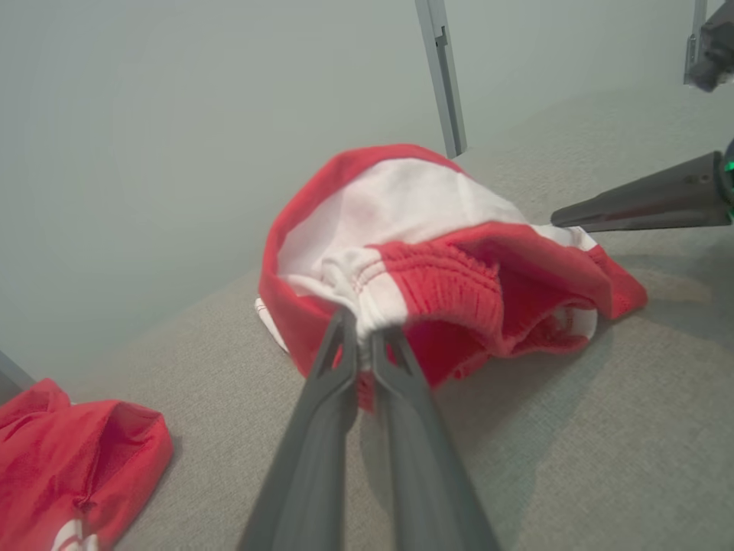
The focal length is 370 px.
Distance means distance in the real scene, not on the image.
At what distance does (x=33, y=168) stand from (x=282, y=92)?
15.57 inches

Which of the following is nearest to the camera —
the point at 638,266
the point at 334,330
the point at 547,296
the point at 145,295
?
the point at 334,330

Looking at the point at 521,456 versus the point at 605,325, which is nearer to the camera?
the point at 521,456

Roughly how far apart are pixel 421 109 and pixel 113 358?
0.709m

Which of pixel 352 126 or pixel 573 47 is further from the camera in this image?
pixel 573 47

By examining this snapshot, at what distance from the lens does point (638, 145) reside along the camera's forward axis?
1.279 feet

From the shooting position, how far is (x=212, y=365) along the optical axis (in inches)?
11.96

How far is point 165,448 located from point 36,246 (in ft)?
1.777

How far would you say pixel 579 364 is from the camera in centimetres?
20.6

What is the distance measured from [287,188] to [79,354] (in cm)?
47.8

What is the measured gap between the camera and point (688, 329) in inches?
7.99

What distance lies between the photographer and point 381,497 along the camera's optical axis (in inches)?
6.99

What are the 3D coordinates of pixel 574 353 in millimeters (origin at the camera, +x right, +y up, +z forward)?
(119, -45, 212)

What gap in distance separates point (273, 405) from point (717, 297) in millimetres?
281

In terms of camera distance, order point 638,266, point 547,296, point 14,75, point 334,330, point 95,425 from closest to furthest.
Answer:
point 334,330, point 547,296, point 95,425, point 638,266, point 14,75

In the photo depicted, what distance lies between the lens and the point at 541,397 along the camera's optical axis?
19.8cm

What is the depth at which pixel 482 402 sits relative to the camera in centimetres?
20.6

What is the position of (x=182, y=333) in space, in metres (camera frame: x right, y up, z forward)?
(-0.184, -0.058, 0.372)

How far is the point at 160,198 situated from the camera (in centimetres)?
63.2

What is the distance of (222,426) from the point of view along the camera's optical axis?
0.807 feet

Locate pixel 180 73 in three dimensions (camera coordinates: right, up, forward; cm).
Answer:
(-28.7, 31.2, 58.6)

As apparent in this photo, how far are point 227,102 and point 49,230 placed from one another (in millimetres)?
344

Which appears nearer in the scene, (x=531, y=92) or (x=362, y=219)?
(x=362, y=219)
